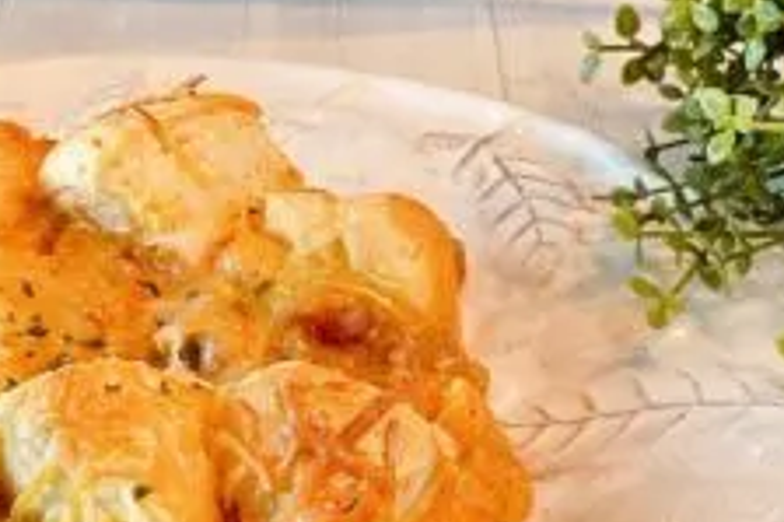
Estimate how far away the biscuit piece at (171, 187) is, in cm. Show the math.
Endpoints: (77, 216), (253, 100)
True size: about 5.7 cm
Size in pixels = sqrt((253 - 77)^2 + (216 - 100)^2) = 211 px
Focal length: about 2160 px
Distance = focal length * true size / size in pixels = 2160 * 5.7 / 211 = 58.4 cm
